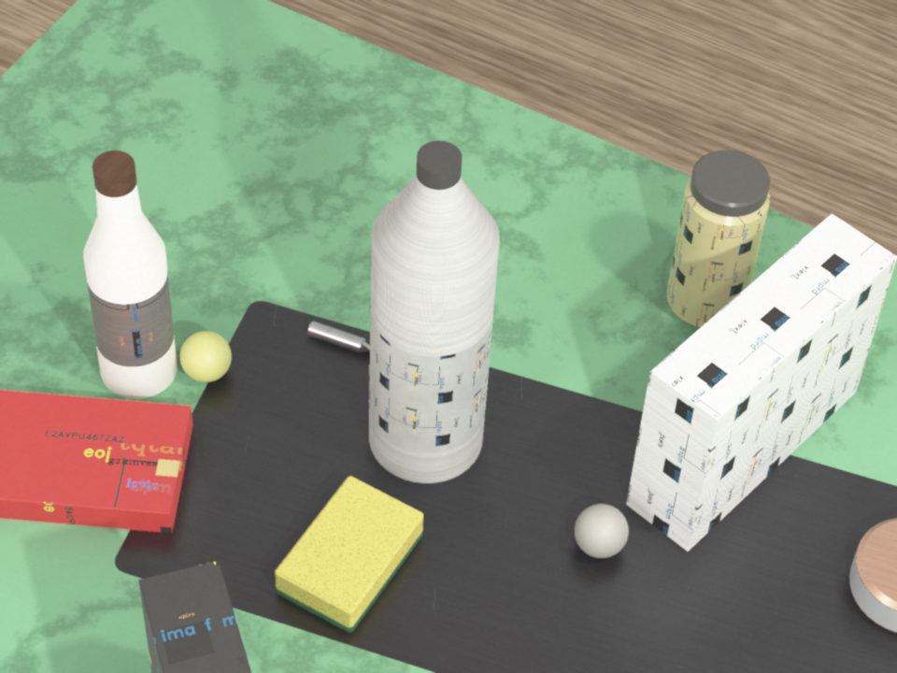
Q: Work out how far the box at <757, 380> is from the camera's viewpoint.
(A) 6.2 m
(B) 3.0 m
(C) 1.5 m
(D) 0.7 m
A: C
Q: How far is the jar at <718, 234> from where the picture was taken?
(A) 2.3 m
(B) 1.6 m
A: B
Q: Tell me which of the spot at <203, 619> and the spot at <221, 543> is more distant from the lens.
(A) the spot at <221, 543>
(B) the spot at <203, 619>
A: A
